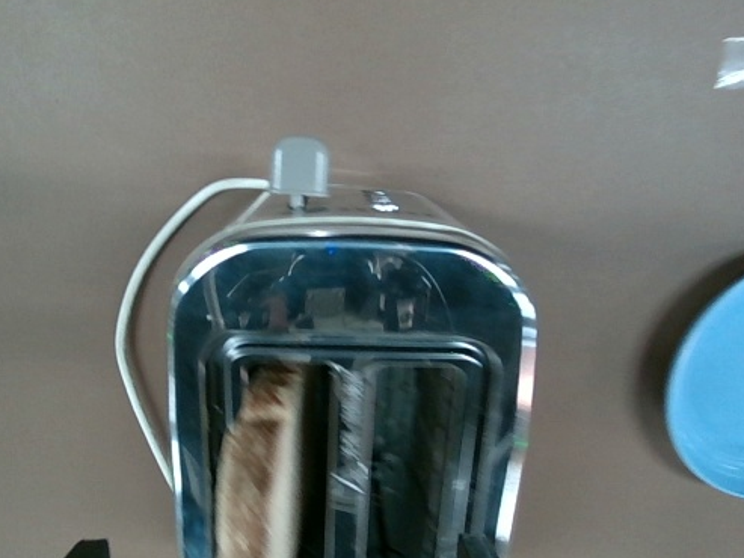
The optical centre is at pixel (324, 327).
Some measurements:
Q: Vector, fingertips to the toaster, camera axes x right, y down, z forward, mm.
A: (24, -78, 61)
